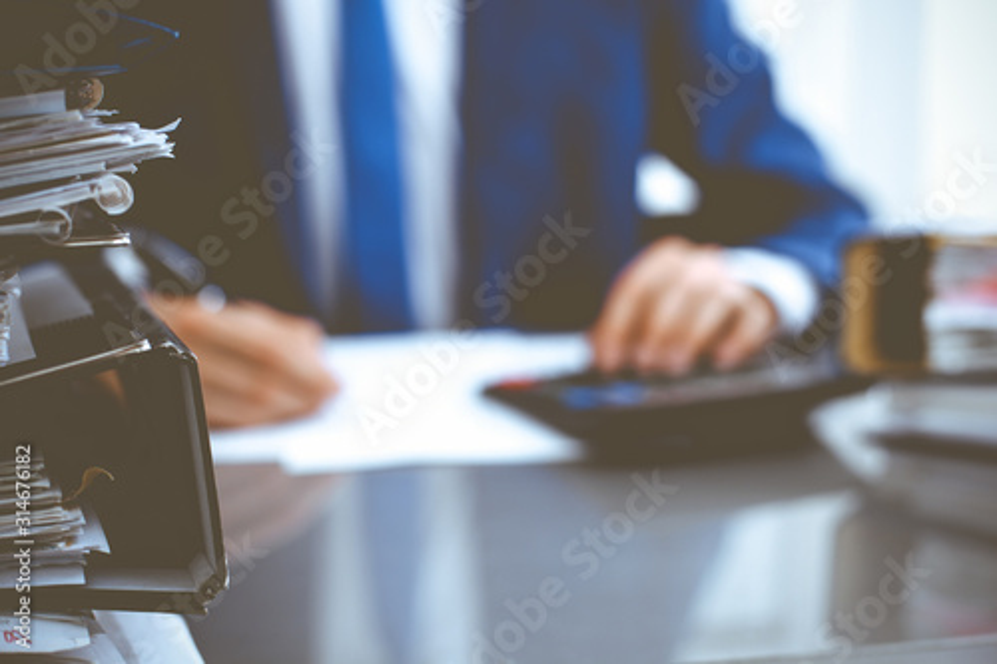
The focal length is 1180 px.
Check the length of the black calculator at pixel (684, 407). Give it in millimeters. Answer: Roughly 197 millimeters.
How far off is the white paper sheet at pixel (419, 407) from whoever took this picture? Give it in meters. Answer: Roughly 0.683 meters.
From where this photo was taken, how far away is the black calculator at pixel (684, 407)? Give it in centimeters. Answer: Roughly 60.6 centimeters.
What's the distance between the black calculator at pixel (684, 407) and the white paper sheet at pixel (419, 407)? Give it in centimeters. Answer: Roughly 16.1 centimeters.
